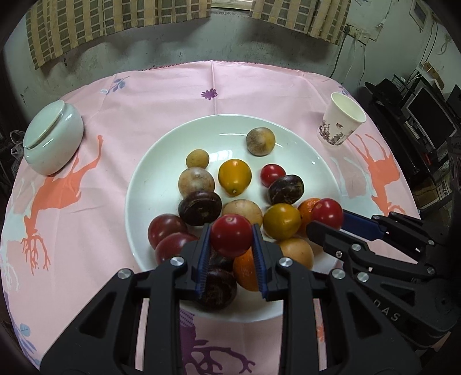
What translation vector, in centimeters, points from the camera to the paper cup? Axes: x right, y down, z forward.

(17.2, -10.2, 21.7)

